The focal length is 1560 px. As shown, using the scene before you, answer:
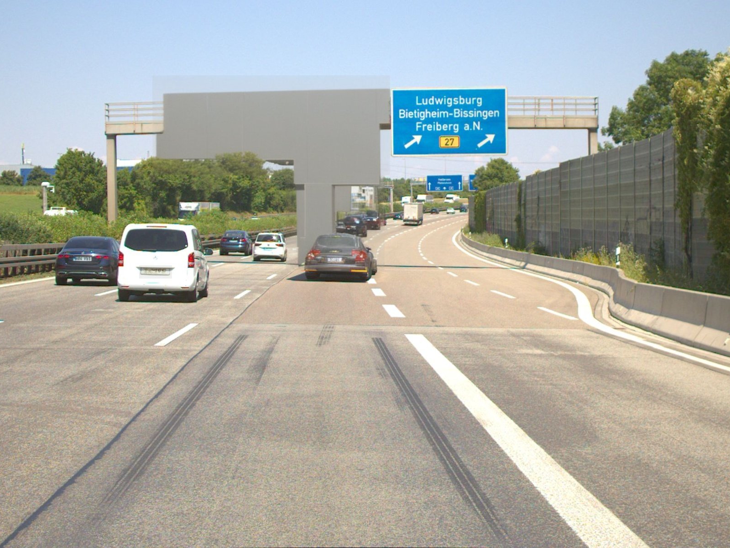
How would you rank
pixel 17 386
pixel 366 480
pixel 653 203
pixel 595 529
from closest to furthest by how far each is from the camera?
pixel 595 529, pixel 366 480, pixel 17 386, pixel 653 203

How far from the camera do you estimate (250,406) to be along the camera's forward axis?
48.1 ft

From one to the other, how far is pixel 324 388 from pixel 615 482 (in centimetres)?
659

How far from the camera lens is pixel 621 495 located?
966cm

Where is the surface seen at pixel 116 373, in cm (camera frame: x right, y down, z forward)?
(-282, 113, 1771)

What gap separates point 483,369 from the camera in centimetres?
1935

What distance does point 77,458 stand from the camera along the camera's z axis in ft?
36.3

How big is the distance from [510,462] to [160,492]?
2680 mm

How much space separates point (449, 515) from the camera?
8.82m

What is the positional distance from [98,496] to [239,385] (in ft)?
24.6

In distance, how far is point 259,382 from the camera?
17.0m

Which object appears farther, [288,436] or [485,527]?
[288,436]

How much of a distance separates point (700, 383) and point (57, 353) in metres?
8.58

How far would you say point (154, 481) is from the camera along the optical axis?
1016 cm

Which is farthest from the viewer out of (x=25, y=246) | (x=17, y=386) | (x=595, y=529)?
(x=25, y=246)

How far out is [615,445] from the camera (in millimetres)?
12232

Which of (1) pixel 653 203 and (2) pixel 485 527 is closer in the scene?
(2) pixel 485 527

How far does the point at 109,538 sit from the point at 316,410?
621 cm

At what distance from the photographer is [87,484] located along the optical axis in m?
9.71

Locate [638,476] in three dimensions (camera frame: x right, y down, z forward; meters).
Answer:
(1.83, 1.35, 10.51)

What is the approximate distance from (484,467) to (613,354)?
11.9 metres

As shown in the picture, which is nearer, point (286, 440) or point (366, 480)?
point (366, 480)

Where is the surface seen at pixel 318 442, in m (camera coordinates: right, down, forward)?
(-0.36, 1.29, 12.08)
